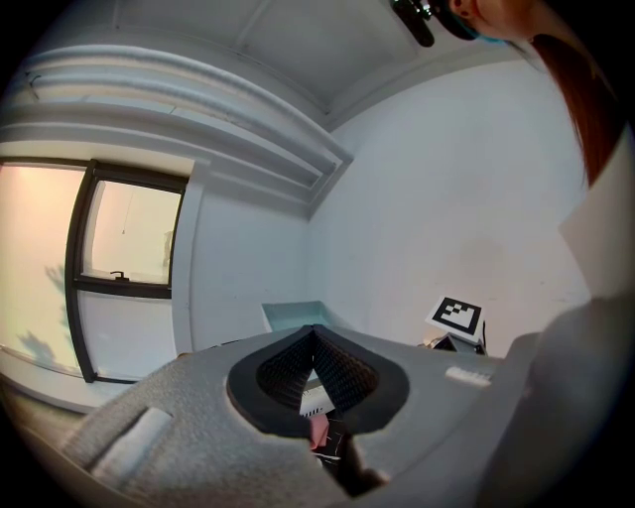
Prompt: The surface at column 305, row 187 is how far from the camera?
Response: 57.7 in

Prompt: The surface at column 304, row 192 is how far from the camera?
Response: 57.1 in

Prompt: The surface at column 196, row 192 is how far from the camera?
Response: 31.2 in

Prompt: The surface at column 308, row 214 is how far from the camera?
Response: 57.7 in

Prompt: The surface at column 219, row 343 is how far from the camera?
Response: 33.5 in

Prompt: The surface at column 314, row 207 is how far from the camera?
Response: 56.5 in

